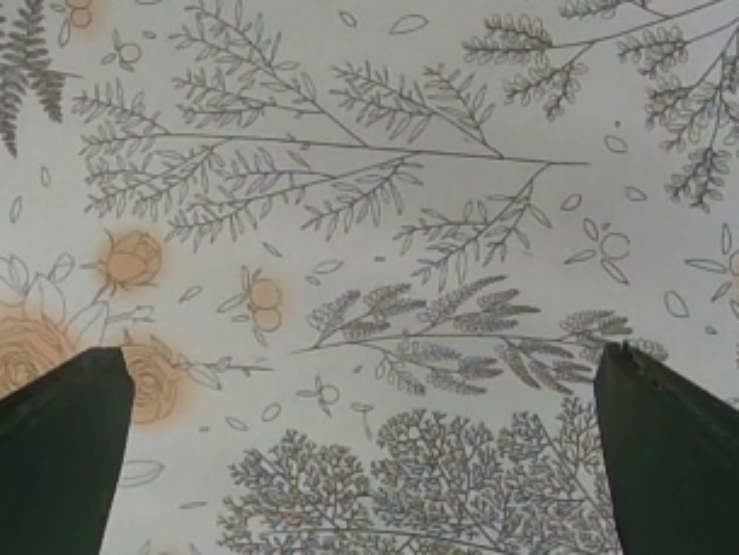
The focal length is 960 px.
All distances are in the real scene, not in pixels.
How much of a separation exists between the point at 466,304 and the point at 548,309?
0.024m

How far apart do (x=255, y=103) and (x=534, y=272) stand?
0.321ft

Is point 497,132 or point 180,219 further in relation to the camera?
point 180,219

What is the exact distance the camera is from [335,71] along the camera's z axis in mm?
282

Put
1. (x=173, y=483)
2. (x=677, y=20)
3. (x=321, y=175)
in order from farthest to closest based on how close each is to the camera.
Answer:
1. (x=173, y=483)
2. (x=321, y=175)
3. (x=677, y=20)

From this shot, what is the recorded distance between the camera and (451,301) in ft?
0.938

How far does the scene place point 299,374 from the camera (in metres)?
0.298

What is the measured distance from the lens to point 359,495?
300mm

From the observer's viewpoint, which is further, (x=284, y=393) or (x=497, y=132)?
(x=284, y=393)

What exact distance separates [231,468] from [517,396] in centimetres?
9.4

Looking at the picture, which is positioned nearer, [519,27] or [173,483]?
[519,27]

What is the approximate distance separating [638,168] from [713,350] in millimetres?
57

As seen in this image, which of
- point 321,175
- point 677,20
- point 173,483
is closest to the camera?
point 677,20

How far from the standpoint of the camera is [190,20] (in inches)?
11.34

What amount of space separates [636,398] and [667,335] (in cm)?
15.5

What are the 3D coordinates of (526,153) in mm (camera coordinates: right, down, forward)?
(46, -36, 275)

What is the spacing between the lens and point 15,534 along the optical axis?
0.104m

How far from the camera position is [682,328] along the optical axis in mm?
275

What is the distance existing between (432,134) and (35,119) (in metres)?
0.128

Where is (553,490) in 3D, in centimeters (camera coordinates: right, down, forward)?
(5.5, 6.4, 28.9)

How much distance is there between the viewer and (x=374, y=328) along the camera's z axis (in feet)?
0.957

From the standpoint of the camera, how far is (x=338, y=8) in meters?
0.279

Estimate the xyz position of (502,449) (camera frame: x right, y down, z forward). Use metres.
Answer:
(0.040, 0.052, 0.290)
